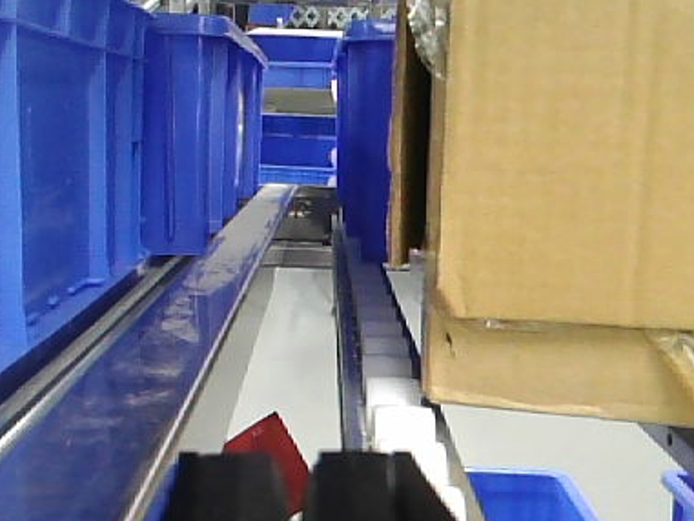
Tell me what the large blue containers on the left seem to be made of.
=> Hard plastic.
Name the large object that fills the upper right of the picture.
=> It is a brown cardboard box.
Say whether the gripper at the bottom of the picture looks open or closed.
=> The gripper looks nearly closed, with only a narrow gap between its dark fingers.
Which has the larger depth value, the point at column 184, row 172 or the point at column 28, row 86?
=> The point at column 184, row 172
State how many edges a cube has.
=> A cube has twelve edges.
Give the depth of the cardboard box at column 658, row 101 relative to the camera.
=> 30.6 centimetres
